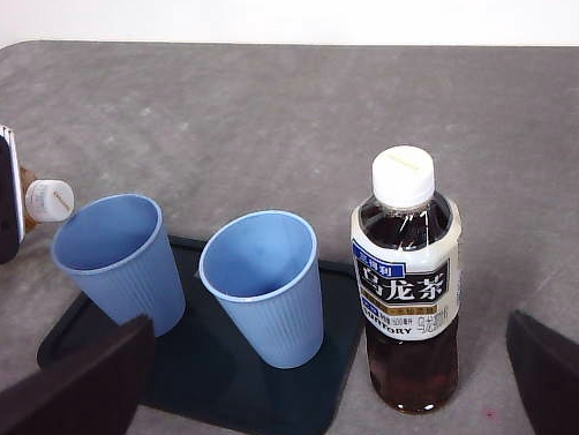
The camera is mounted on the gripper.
farther target (the tray near (x=241, y=407), the spot at (x=386, y=77)) = spot at (x=386, y=77)
farther item, the spot at (x=172, y=150) vs the spot at (x=52, y=47) = spot at (x=52, y=47)
more distant of the spot at (x=437, y=413) / the spot at (x=428, y=58) = spot at (x=428, y=58)
the spot at (x=554, y=152) depth (from camera) (cm) = 54
the tray near (x=241, y=407) → the spot at (x=517, y=20) length (cm) = 60
depth reading for the spot at (x=517, y=20) (cm) = 68
